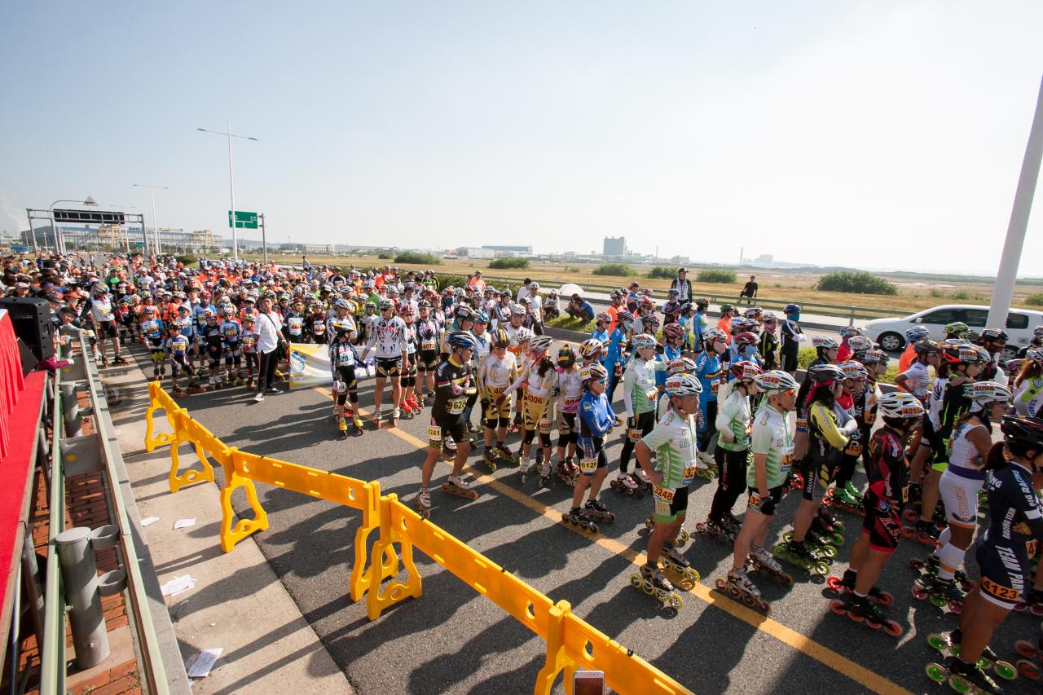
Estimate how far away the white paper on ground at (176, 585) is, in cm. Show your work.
Edge pixels: (161, 591), (194, 579)
Real span: about 34.7 cm
Span in the image = sqrt((194 - 161)^2 + (591 - 579)^2) = 35 px
Focal length: about 490 px
Distance = focal length * real span / span in the image = 490 * 34.7 / 35 = 485.8 cm
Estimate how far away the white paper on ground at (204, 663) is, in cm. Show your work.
Edge pixels: (213, 648), (192, 679)
Real span: about 29.8 cm
Span in the image = sqrt((213 - 192)^2 + (679 - 648)^2) = 37 px
Distance = focal length * real span / span in the image = 490 * 29.8 / 37 = 394.6 cm
